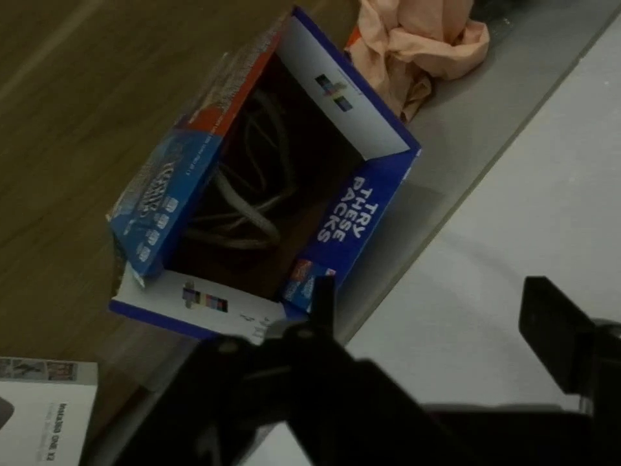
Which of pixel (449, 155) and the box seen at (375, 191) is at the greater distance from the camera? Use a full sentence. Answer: Between the box seen at (375, 191) and pixel (449, 155), the one that lies farther from the camera is pixel (449, 155).
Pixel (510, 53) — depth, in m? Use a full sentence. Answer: From where the picture was taken, pixel (510, 53) is about 0.599 meters away.
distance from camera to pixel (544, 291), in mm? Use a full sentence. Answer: From the lens, pixel (544, 291) is about 148 millimeters away.
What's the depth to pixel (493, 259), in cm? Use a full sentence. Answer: Seen from the camera, pixel (493, 259) lies at a depth of 39.0 centimeters.
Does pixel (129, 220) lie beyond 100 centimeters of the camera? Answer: No
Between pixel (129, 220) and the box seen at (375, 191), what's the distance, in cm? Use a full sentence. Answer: The vector from pixel (129, 220) to the box seen at (375, 191) has a length of 22.7 centimeters.
